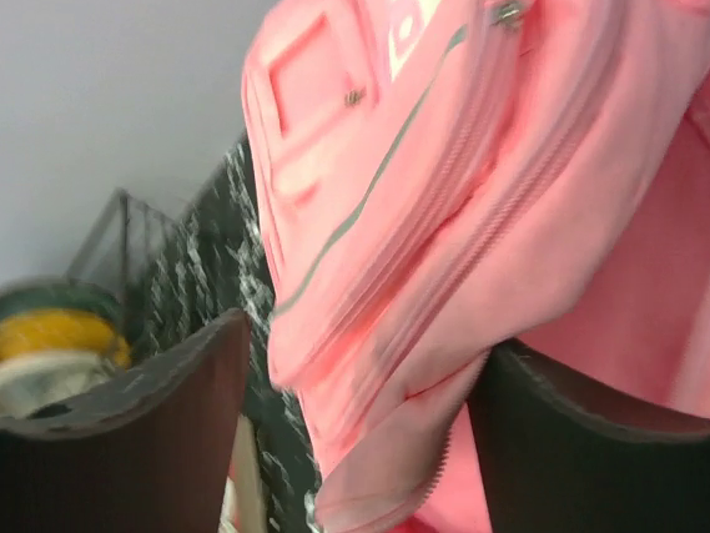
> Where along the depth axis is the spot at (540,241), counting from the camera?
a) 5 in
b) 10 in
a)
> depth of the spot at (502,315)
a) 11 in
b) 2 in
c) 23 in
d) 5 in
d)
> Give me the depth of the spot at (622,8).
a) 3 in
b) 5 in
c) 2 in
b)
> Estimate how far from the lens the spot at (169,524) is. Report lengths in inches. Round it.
3 in
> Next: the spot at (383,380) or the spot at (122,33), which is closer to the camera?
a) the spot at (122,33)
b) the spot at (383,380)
b)
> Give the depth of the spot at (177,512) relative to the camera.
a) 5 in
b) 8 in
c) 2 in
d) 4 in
d)
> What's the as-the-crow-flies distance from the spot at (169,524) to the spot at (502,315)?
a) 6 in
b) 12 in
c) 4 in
c)
